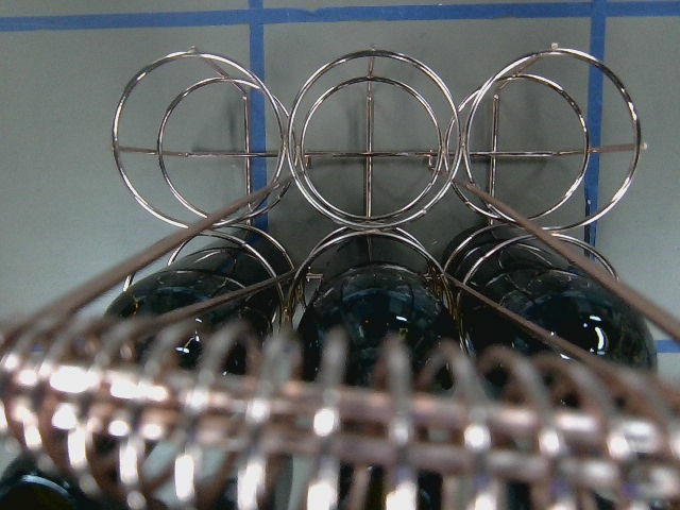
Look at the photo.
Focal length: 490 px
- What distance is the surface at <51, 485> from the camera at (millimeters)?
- 113 mm
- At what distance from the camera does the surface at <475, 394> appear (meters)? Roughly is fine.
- 0.15 m
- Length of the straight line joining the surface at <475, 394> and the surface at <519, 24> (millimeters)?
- 288 mm
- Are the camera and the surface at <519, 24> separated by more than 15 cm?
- yes
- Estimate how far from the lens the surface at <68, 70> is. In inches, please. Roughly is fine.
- 14 in
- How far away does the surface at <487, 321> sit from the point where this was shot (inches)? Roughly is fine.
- 9 in
